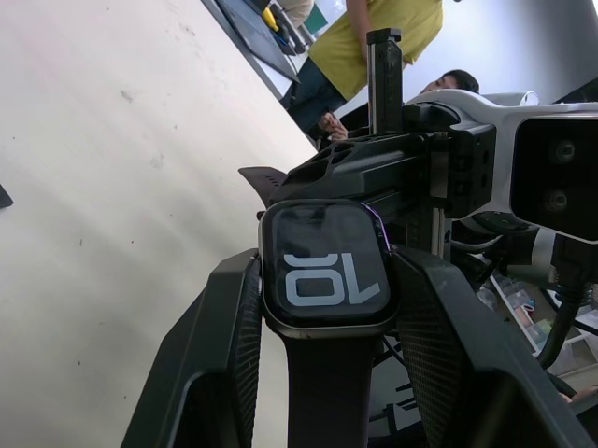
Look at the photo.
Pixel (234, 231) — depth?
27.9 cm.
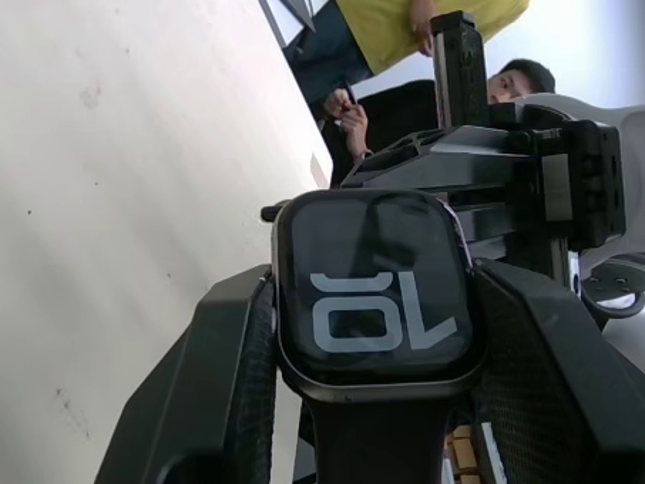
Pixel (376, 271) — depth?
9.5 cm.
